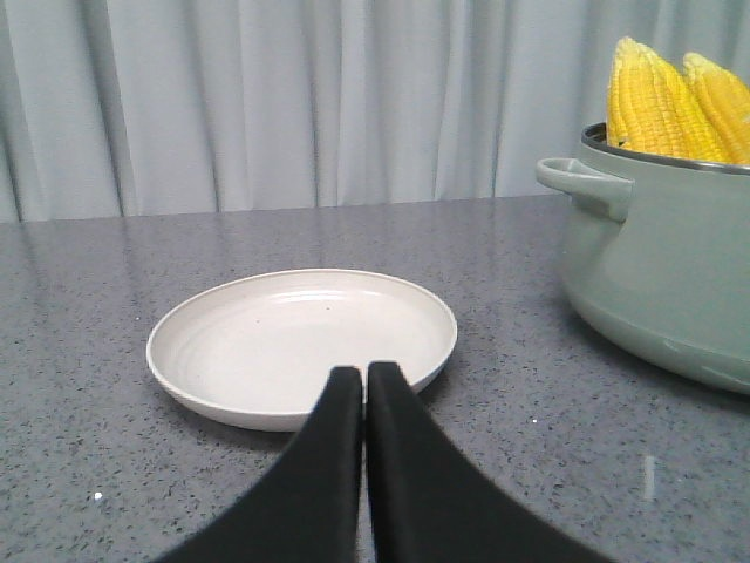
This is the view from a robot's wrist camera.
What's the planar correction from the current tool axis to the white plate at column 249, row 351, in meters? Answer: 0.072 m left, 0.132 m down.
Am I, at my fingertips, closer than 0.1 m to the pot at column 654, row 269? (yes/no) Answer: No.
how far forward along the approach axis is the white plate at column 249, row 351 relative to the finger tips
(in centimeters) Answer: Around 24.4 cm.
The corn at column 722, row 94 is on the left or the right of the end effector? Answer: Right.
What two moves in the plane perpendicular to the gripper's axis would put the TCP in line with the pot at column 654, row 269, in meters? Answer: 0.169 m right, 0.055 m down.
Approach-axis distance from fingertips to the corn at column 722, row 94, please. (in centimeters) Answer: Around 34.9 cm.
